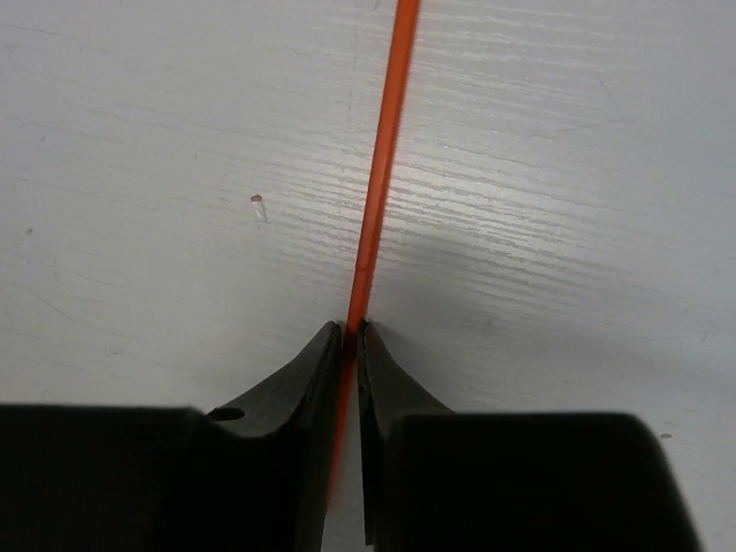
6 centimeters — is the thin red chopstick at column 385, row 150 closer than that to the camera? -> No
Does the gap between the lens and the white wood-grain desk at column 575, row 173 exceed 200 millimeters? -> No
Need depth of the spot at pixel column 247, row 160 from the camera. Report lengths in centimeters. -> 15.2
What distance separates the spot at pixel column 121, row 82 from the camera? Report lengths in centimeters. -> 15.5
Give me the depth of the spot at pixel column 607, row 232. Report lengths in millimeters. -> 140
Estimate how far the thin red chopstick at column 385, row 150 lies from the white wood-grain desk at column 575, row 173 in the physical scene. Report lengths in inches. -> 2.4
